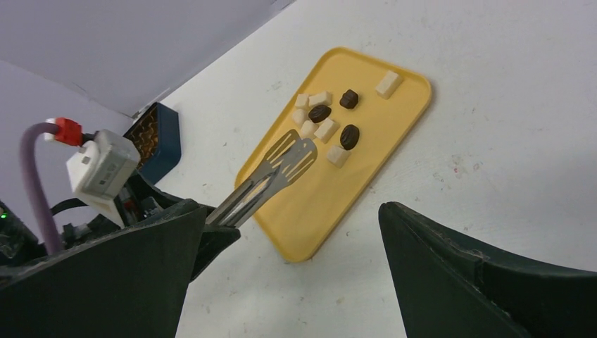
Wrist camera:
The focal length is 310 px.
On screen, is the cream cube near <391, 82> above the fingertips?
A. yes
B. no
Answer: A.
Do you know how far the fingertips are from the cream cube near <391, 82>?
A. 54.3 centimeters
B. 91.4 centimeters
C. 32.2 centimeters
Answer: C.
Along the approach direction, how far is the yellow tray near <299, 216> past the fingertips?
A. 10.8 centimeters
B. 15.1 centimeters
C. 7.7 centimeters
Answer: B.
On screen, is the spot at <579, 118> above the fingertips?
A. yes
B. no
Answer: A.
